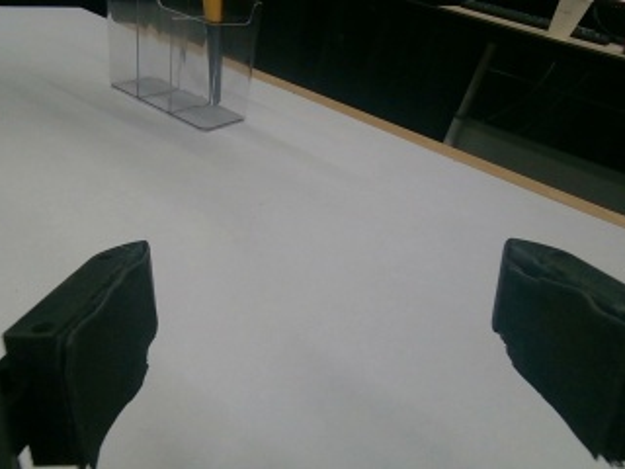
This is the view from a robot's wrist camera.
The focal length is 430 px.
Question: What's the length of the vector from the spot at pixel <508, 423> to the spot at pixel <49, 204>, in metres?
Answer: about 0.26 m

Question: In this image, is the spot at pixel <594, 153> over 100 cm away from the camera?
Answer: yes

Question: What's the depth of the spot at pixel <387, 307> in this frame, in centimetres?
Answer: about 23 cm

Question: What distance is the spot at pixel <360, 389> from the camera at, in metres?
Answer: about 0.18 m

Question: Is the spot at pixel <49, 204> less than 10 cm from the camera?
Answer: no

